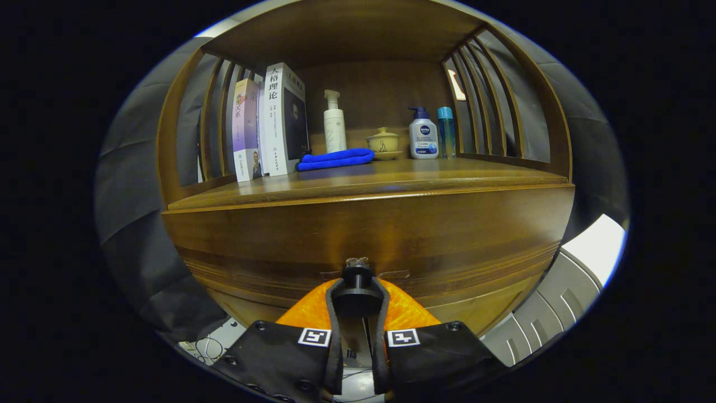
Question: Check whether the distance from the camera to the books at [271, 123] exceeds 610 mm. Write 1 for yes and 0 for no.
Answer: 0

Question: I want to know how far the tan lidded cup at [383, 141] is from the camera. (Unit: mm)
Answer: About 351 mm

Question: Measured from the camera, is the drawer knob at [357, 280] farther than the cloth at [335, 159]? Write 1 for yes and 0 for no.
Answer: 0

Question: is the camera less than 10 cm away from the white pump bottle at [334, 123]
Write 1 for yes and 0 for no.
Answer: 0

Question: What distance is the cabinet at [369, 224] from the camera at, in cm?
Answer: About 13.0 cm

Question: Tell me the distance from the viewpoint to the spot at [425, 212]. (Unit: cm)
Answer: About 12.6 cm

